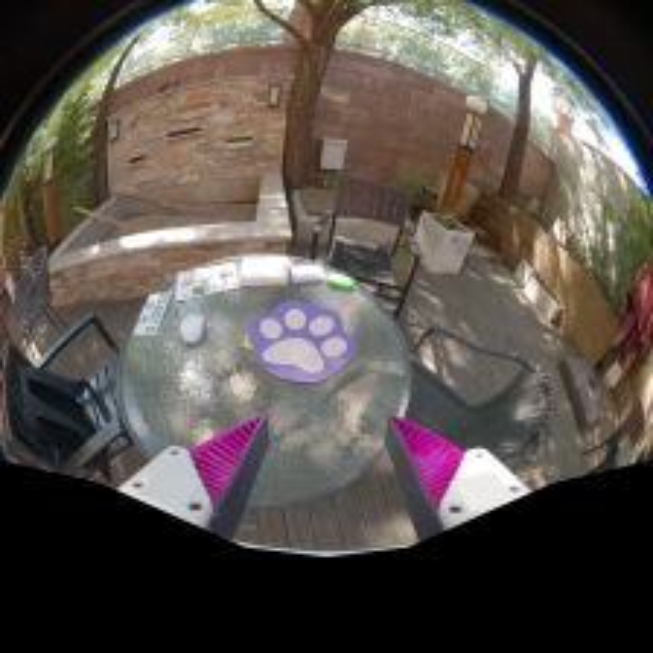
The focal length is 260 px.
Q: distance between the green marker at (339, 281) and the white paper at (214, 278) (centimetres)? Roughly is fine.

41 centimeters

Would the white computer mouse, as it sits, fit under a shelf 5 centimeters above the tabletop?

Yes

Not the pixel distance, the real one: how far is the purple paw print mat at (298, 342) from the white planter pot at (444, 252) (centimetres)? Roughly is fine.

approx 217 centimeters

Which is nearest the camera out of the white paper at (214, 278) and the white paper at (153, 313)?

The white paper at (153, 313) is closer to the camera.

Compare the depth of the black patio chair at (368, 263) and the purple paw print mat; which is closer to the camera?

The purple paw print mat is nearer.

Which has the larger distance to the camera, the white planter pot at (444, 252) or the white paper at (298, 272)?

The white planter pot is farther.

